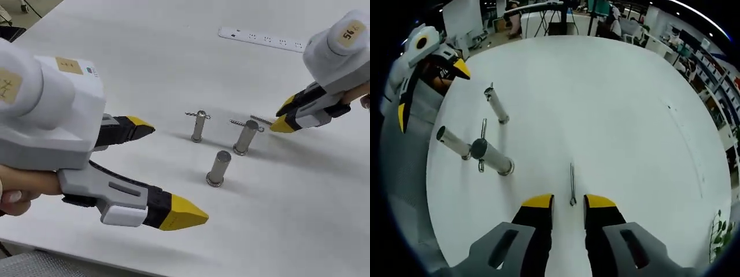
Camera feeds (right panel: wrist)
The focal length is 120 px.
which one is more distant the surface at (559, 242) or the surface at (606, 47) the surface at (606, 47)
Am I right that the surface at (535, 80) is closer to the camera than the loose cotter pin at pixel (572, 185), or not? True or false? false
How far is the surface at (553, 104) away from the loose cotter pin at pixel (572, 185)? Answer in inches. approximately 5.0 inches
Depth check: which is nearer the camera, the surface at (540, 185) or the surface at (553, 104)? the surface at (540, 185)
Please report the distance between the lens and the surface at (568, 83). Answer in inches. approximately 8.5 inches
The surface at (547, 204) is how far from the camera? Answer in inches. approximately 3.5 inches
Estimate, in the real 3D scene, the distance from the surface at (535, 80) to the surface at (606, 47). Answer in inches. approximately 14.2 inches
